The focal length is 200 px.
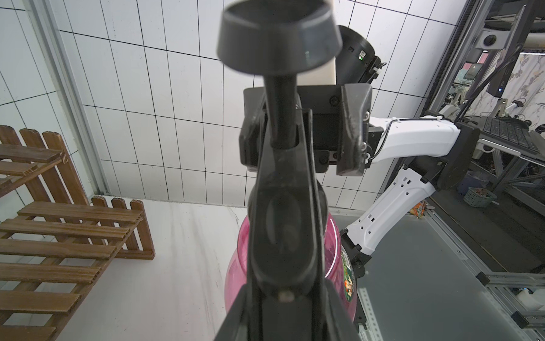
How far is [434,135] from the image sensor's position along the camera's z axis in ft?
1.121

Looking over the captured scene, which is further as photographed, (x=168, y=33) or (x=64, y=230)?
(x=168, y=33)

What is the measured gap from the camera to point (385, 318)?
0.475 metres

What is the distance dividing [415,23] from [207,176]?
0.709 m

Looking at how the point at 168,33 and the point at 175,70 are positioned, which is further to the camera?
the point at 175,70

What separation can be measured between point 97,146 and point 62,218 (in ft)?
0.957

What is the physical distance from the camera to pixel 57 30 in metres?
0.492

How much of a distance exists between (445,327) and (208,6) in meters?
0.910

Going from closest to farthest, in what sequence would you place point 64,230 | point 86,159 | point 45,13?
point 64,230, point 45,13, point 86,159

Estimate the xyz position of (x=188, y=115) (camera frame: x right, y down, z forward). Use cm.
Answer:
(-23.9, -14.6, 59.6)

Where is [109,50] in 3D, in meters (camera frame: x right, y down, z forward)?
(-0.396, -0.272, 0.516)

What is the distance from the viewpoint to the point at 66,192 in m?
0.414

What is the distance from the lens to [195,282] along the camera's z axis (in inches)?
18.76

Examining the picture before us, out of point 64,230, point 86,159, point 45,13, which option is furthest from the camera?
point 86,159

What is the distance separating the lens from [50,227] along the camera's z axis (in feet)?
1.214

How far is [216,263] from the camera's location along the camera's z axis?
522 mm

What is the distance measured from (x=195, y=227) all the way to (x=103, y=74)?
441 mm

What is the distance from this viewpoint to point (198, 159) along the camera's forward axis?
2.173 feet

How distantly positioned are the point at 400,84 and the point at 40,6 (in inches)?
34.80

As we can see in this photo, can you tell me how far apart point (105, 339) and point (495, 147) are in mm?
928

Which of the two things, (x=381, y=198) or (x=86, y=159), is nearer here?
(x=381, y=198)

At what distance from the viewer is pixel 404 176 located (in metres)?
0.424

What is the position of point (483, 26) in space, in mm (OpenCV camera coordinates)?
(517, -332, 494)
